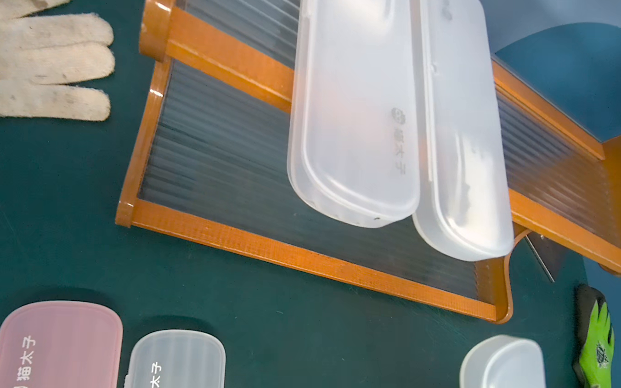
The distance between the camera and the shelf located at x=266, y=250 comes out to 10.9 inches.
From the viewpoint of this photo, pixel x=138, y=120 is 10.8 inches away.
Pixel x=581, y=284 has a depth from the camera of 24.4 inches.
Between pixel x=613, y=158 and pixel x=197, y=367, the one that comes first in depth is pixel x=197, y=367.
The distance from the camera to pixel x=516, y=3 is 18.6 inches.
